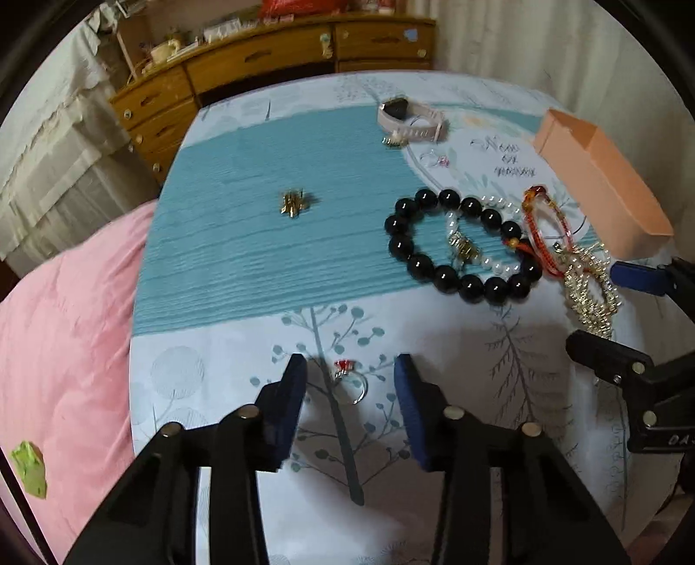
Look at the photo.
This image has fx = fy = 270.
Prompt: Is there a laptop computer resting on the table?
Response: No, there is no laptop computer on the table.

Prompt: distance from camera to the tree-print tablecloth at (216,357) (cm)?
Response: Depth: 13.6 cm.

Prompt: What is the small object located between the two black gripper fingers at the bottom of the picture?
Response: A ring-like piece with a red ornament

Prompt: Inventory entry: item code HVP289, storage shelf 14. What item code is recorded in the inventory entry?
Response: HVP289

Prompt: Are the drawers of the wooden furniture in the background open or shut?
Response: They are shut.

